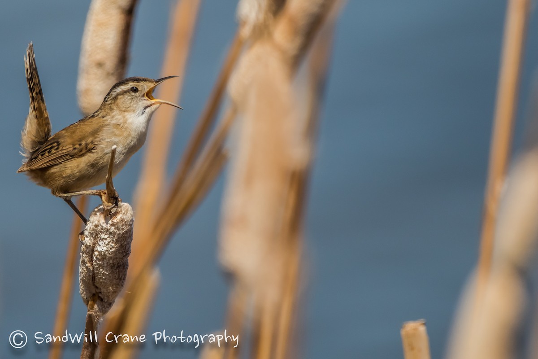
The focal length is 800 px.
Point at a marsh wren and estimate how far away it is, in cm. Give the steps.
Pixel: (86, 137)
Endpoints: (18, 170), (173, 77)
Span in pixels = sqrt((173 - 18)**2 + (170 - 77)**2) = 181 px
True span ~ 7.3 cm
Depth = focal length * true span / span in pixels = 800 * 7.3 / 181 = 32.3 cm
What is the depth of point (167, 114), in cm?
33.5
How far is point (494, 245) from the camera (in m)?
0.28
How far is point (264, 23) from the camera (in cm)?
26.7
